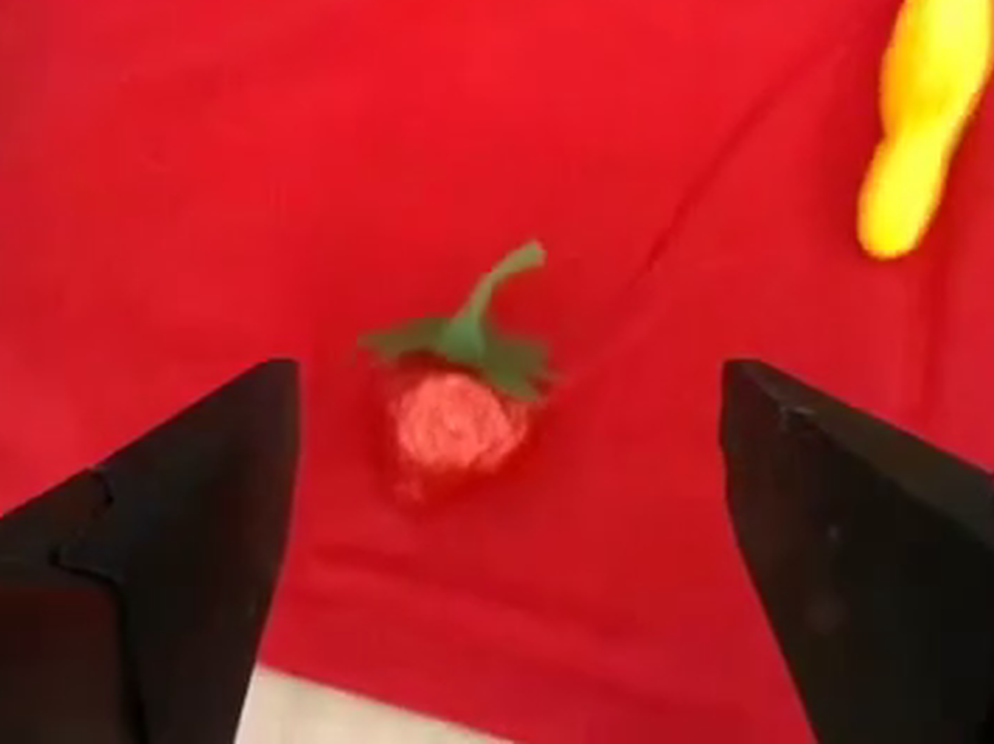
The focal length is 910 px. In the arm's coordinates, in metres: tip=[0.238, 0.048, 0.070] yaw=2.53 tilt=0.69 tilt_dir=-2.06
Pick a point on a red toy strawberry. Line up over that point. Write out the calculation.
Red toy strawberry: at (461, 394)
Where the gripper would land: (500, 462)
Offset right in the image: about -0.007 m
Offset up in the image: about 0.012 m
Image right, in the arm's axes = (cos(yaw), sin(yaw)) = (cos(2.53), sin(2.53)) = (-0.819, 0.574)
Image up, in the arm's axes = (-sin(yaw), cos(yaw)) = (-0.574, -0.819)
Move = offset right * image right + offset up * image up = -0.007 * (-0.819, 0.574) + 0.012 * (-0.574, -0.819) = (-0.001, -0.014) m
Target = tip + move = (0.238, 0.048) + (-0.001, -0.014) = (0.237, 0.034) m
Distance to move = sqrt((-0.001)^2 + (-0.014)^2) = 0.014 m
Lined up to begin with (within 0.02 m)? 0.014 < 0.02, so yes
